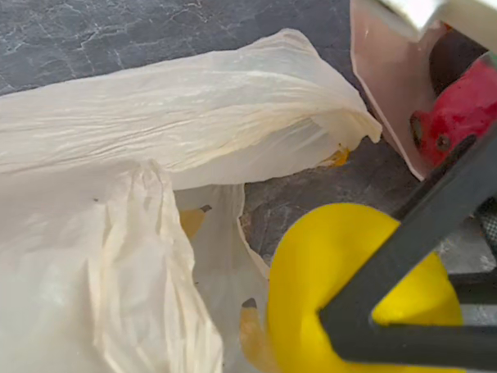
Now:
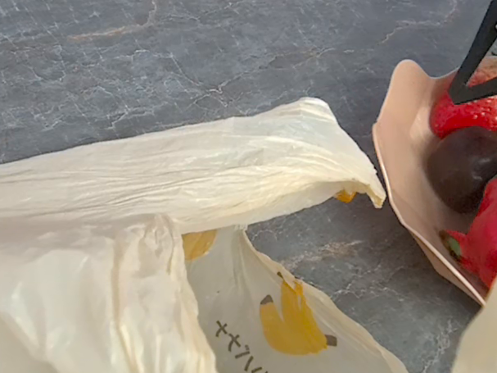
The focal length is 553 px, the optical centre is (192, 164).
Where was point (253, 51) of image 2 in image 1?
out of view
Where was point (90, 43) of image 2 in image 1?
out of view
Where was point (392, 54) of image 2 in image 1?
out of view
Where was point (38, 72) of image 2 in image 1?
out of view
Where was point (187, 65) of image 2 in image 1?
out of view
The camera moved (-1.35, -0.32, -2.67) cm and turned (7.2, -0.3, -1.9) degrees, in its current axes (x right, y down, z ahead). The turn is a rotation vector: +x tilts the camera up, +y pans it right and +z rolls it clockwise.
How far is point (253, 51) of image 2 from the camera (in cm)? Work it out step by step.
Match in image 1: out of view, so can't triangulate
Estimated depth ≈ 53.1 cm
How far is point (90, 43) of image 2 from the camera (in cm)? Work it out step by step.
Match in image 1: out of view, so can't triangulate
Estimated depth ≈ 48.1 cm
